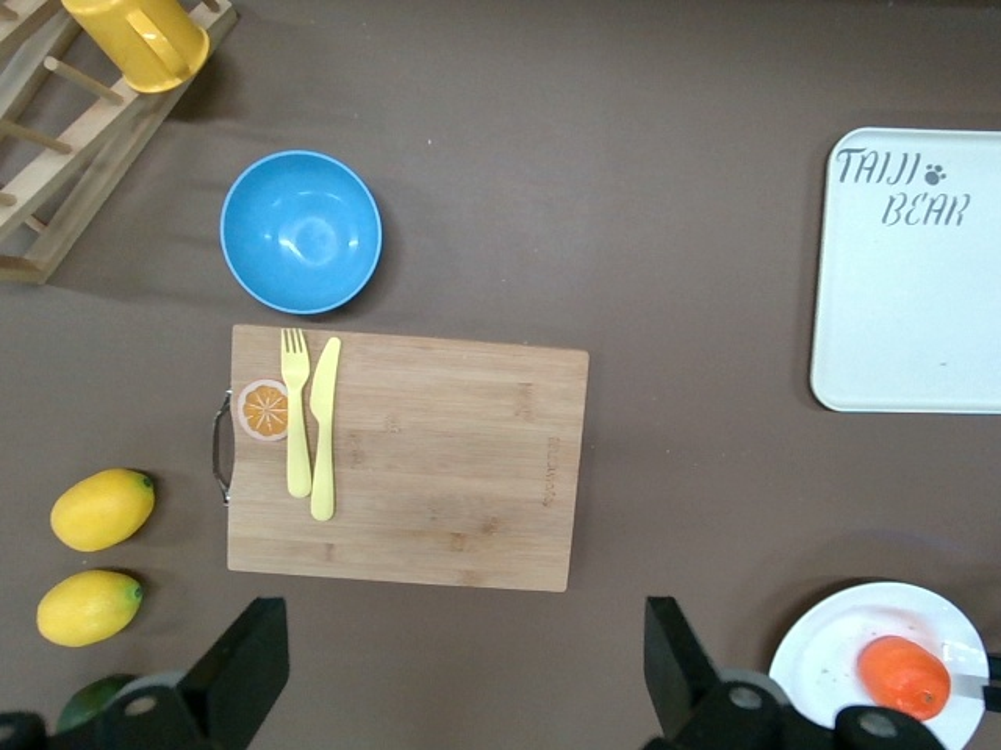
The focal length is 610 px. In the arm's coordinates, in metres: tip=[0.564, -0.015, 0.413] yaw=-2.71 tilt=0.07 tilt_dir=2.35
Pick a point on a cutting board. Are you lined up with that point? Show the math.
Cutting board: pixel (457, 433)
Where the gripper would land: (484, 383)
Gap right in the image ~ -0.027 m
Gap up in the image ~ -0.047 m
Image right, in the arm's axes = (cos(yaw), sin(yaw)) = (cos(-2.71), sin(-2.71)) = (-0.908, -0.418)
Image up, in the arm's axes = (-sin(yaw), cos(yaw)) = (0.418, -0.908)
Move = gap right * image right + gap up * image up = -0.027 * (-0.908, -0.418) + (-0.047) * (0.418, -0.908) = (0.005, 0.054) m
New position = tip + move = (0.564, -0.015) + (0.005, 0.054) = (0.569, 0.039) m
Distance to move = sqrt(0.005**2 + 0.054**2) = 0.054 m
Lined up (within 0.02 m)? 0.054 >= 0.02, so no
